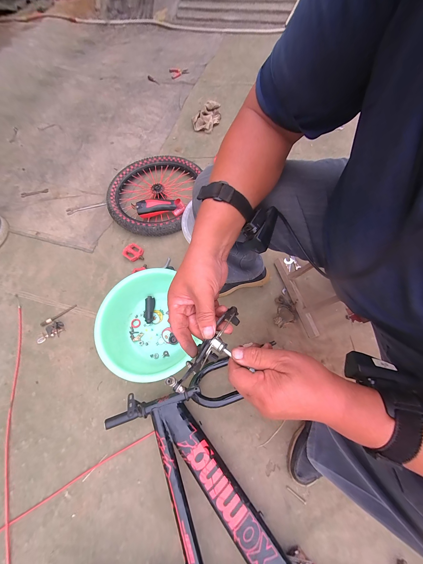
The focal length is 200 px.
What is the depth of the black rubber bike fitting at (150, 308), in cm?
77.6
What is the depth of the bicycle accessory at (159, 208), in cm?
91.8
